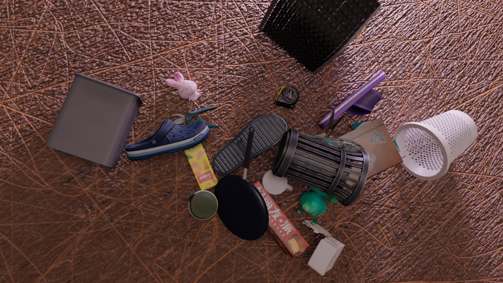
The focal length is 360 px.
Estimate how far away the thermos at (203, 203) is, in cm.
97.7
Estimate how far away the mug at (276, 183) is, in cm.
109.2
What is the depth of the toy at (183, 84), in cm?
111.8
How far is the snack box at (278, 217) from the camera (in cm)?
106.1
